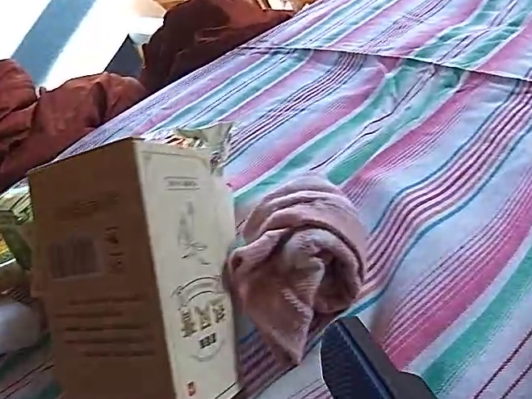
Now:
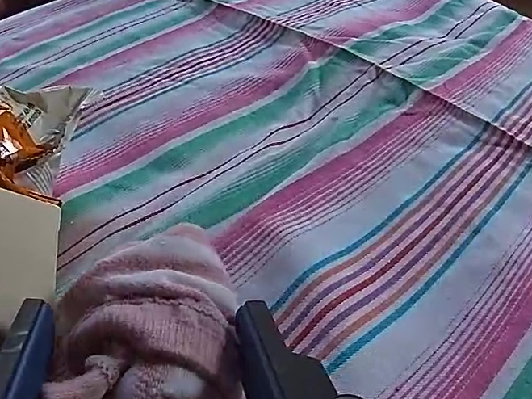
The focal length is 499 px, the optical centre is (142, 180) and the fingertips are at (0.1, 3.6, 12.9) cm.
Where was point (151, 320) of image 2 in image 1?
[300, 210]
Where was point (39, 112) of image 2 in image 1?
[202, 142]
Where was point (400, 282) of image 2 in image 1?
[461, 191]
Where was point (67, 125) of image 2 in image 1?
[223, 147]
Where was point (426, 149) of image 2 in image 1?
[475, 109]
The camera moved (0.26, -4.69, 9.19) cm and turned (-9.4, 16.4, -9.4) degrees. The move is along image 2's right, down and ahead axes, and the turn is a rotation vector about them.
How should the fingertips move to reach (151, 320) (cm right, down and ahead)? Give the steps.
Same point in image 1: (300, 210)
Lens distortion: small
Corrected for the turn = (300, 210) rotated by (9.4, -16.4, 9.4) degrees = (153, 141)
Shift in y = 141 - 320 = -179 px
Pixels from centre = 141 - 180 = -39 px
Depth = (focal length * move down - pixels from centre * move ahead) / shift = (499 * (-4.69) - (-39) * 9.19) / (-179) = (-2340.31 - (-358.41)) / (-179) = -1981.9 / (-179) = 11.1 cm
Right of the camera = (x - centre x) * depth / focal length = (151 - 142) * 11.1 / 499 = 0.2 cm
Down from the camera = (y - centre y) * depth / focal length = (320 - 180) * 11.1 / 499 = 3.1 cm
From the fingertips = (right, down, depth) - fingertips = (0.2, 3.1, 11.1) - (0.1, 3.6, 12.9) = (0.1, -0.5, -1.8) cm
Between the fingers? yes
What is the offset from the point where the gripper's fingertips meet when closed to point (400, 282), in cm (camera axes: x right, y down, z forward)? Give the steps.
Same point in image 1: (461, 191)
Lens distortion: large, but it has little effect on this depth
Corrected for the turn = (461, 191) rotated by (9.4, -16.4, 9.4) degrees = (289, 147)
Shift in y = 147 - 282 = -135 px
Pixels from centre = 147 - 180 = -33 px
Depth = (focal length * move down - pixels from centre * move ahead) / shift = (499 * (-4.69) - (-33) * 9.19) / (-135) = (-2340.31 - (-303.27)) / (-135) = -2037.04 / (-135) = 15.1 cm
Right of the camera ~ 8.8 cm
Down from the camera ~ 3.5 cm
From the fingertips = (right, down, depth) - fingertips = (8.8, 3.5, 15.1) - (0.1, 3.6, 12.9) = (8.7, -0.1, 2.2) cm
Between the fingers? no
